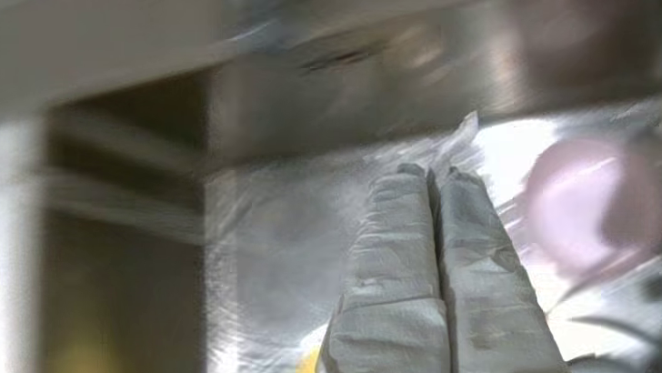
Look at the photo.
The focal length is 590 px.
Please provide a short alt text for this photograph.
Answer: Two pale, wrinkled fingers extend over a shiny metallic surface, with a blurry pink rounded object to the right.
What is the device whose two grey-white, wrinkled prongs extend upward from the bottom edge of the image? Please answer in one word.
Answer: Gripper
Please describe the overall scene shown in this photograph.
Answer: The photograph is a blurred close view of a shiny, scratched, metallic-looking surface with bright reflections. Two grey-white, wrinkled fingers reach in from the bottom, and a rounded pink object is visible at the right. A dark area occupies the left side, and small patches of yellow appear near the bottom edge.
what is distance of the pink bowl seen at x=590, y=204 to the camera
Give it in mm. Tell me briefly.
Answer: Maybe 450 mm.
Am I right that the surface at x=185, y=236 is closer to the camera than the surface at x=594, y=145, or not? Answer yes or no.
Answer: No
